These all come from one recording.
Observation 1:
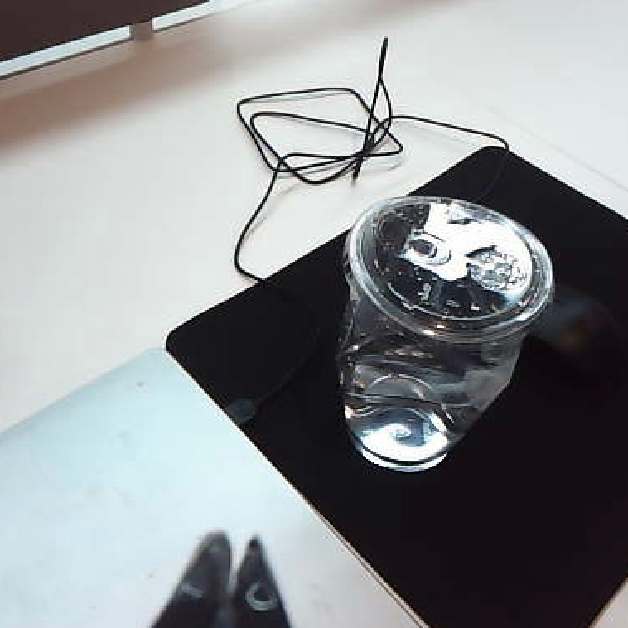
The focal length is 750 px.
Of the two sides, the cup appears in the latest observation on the right.
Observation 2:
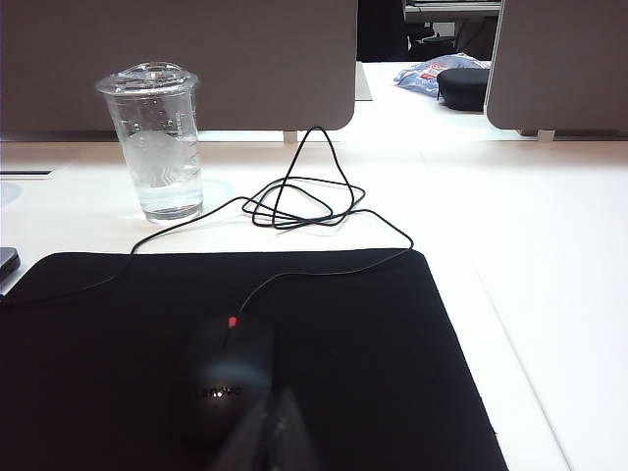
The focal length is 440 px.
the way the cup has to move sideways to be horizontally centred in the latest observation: right.
